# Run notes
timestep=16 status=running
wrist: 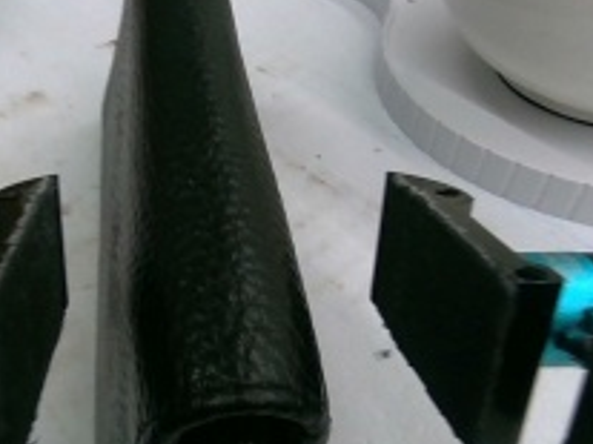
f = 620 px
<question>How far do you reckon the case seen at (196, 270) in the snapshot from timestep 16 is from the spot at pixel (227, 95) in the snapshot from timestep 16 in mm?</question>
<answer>50mm.</answer>
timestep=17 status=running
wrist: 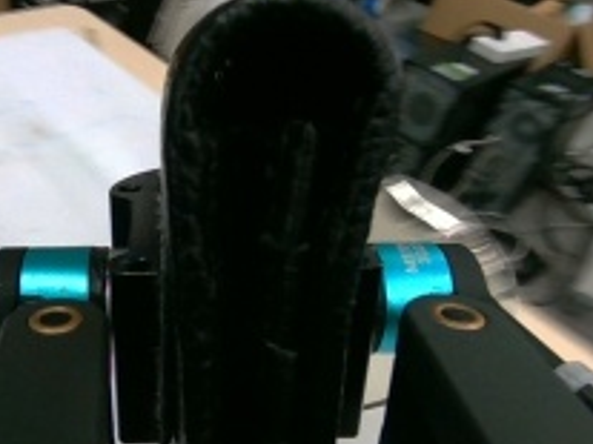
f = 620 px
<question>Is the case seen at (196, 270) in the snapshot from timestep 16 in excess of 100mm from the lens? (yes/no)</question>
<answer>No.</answer>
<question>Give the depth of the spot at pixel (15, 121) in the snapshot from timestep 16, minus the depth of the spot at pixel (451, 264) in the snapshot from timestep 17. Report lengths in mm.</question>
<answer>151mm.</answer>
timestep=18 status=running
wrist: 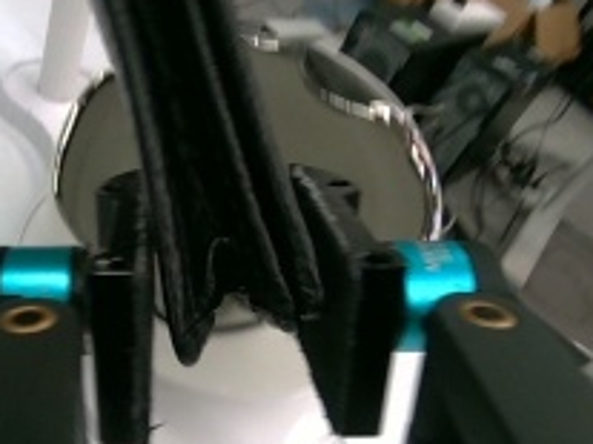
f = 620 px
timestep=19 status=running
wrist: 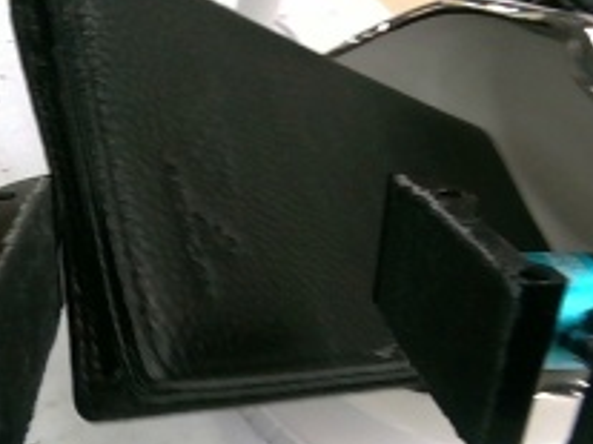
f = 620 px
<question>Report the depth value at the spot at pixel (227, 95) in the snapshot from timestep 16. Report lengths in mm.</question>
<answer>124mm.</answer>
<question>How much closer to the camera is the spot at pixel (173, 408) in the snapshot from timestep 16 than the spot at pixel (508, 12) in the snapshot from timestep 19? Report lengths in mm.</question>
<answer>138mm.</answer>
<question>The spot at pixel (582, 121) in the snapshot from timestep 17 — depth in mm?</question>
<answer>1754mm.</answer>
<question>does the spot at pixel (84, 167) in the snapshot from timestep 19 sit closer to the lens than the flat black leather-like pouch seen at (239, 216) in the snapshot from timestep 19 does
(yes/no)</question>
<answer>Yes.</answer>
